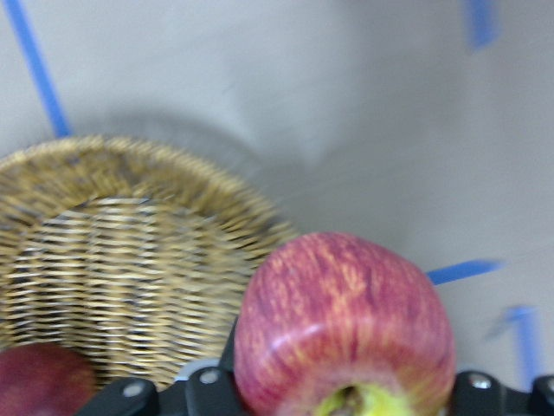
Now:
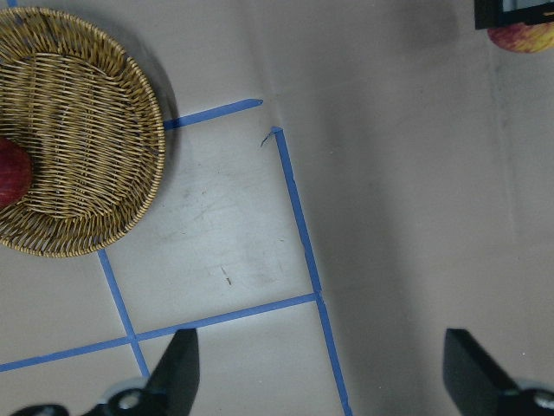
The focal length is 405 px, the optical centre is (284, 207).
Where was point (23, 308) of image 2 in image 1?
out of view
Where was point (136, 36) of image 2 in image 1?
[271, 166]
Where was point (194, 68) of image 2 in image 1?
[373, 215]
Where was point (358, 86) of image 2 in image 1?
out of view
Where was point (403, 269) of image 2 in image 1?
out of view
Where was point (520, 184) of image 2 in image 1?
out of view
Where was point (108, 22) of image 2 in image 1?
[222, 144]
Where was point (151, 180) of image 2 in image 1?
out of view
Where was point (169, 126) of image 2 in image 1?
hidden
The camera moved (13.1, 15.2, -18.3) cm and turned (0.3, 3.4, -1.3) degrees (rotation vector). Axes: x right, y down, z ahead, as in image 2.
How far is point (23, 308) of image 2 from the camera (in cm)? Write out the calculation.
Match in image 1: out of view, so can't triangulate
Depth ≈ 48.3 cm
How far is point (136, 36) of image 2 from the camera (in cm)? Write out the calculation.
Match in image 1: (271, 166)
Lens distortion: small
Without the rotation = (271, 166) rotated by (-0.3, -3.4, 1.3) degrees = (248, 167)
Shift in y = 167 − 36 = 131 px
Pixels from centre = 167 − 207 = -40 px
Depth = (focal length × move down − pixels from centre × move ahead) / shift = (405 × 15.2 − (-40) × (-18.3)) / 131 = (6156 − 732) / 131 = 5424 / 131 = 41.4 cm
